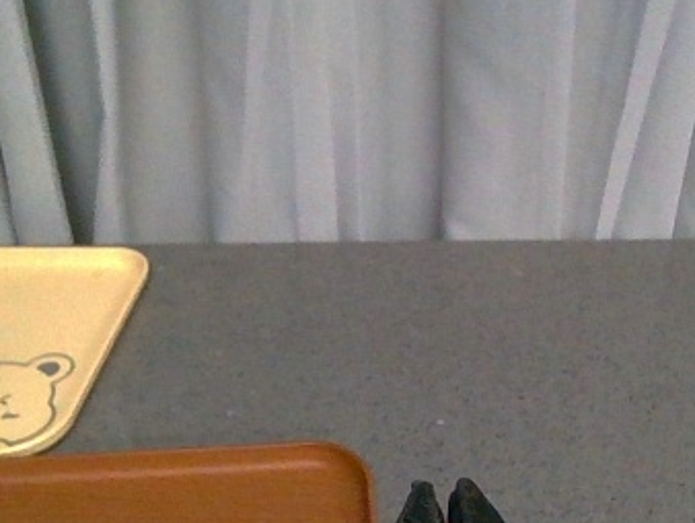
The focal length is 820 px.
> does the spot at pixel <27, 200> sit closer to the lens than the spot at pixel <340, 423> does
Return a boolean.
false
> The spot at pixel <362, 141> farther than the spot at pixel <439, 367> by? Report lengths in cm. Round it. Reply in plain English.
Along the optical axis, the spot at pixel <362, 141> is offset behind the spot at pixel <439, 367> by 11 centimetres.
> How far is the spot at pixel <391, 1> from where the picture was taken? Report lengths in cm. Round it. Reply in plain English.
The camera depth at the spot at pixel <391, 1> is 59 centimetres.
> How far from the camera would you say the spot at pixel <60, 441> is? Report lengths in cm. Round it. Reply in plain English.
From where the picture was taken, the spot at pixel <60, 441> is about 48 centimetres away.
> Tell me the distance from the camera to the spot at pixel <11, 68>. Report lengths in cm. Round it. Reply in plain English.
Measured from the camera, the spot at pixel <11, 68> is 61 centimetres away.
